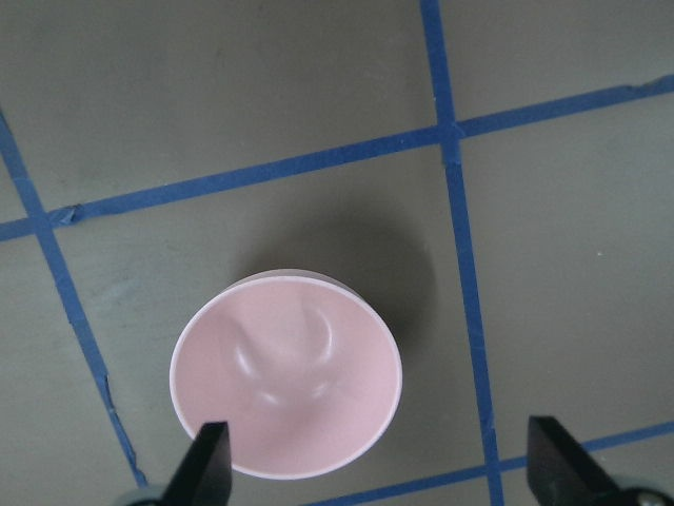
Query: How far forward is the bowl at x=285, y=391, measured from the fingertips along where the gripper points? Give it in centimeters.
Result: 14.2 centimeters.
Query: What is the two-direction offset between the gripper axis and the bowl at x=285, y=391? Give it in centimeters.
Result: Left by 4.7 centimeters; down by 4.3 centimeters.
